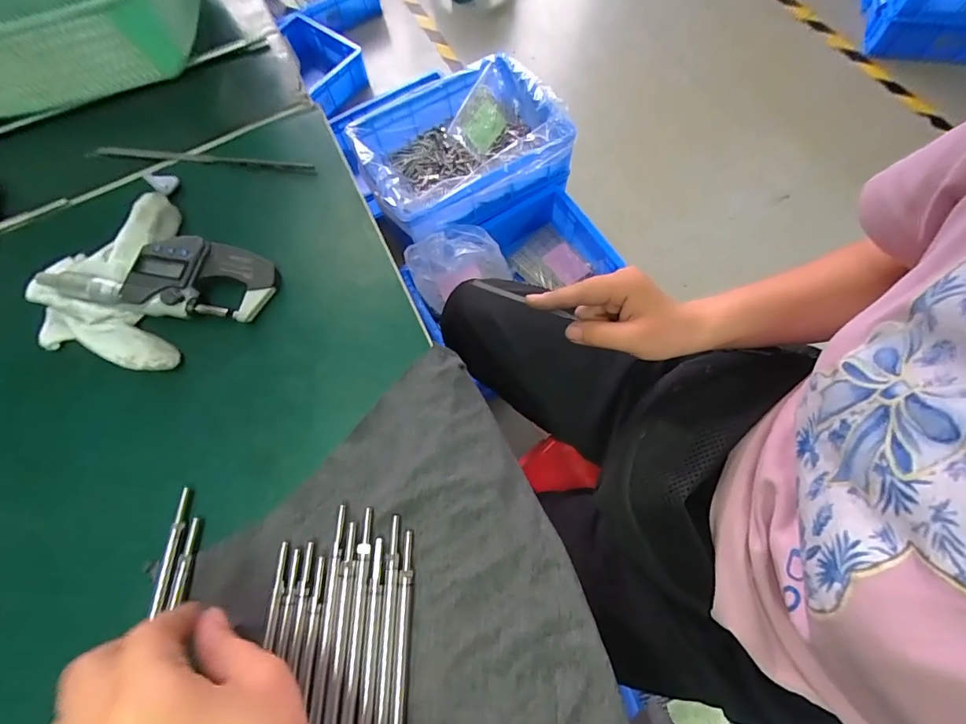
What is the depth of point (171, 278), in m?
0.287
